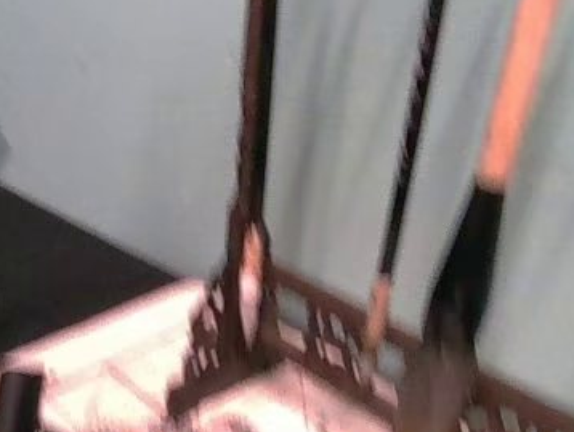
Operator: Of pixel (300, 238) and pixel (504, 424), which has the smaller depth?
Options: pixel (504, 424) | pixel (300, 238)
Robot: pixel (504, 424)
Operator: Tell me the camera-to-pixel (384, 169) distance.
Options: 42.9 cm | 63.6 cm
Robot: 42.9 cm
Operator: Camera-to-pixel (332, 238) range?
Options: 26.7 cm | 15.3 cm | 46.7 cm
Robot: 46.7 cm
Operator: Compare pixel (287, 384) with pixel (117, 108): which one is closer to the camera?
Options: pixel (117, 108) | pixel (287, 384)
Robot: pixel (287, 384)
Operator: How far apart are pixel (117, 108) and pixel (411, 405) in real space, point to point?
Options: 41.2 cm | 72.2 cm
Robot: 41.2 cm
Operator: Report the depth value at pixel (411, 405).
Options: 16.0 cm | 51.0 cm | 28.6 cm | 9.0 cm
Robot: 28.6 cm
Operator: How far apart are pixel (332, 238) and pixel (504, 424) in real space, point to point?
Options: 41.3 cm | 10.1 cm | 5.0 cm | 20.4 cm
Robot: 20.4 cm
